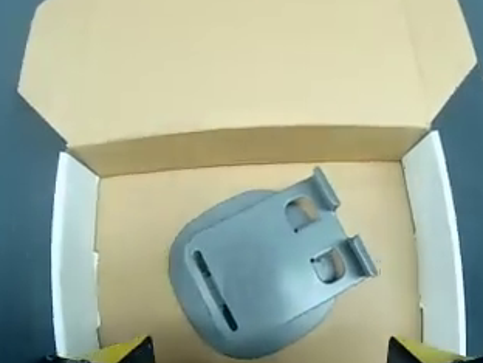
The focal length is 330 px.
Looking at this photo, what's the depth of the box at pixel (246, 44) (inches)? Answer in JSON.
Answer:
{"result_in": 6.1}
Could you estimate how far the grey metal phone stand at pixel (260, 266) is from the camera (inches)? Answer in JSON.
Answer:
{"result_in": 6.9}
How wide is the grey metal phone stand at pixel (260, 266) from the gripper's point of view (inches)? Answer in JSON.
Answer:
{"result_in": 3.9}
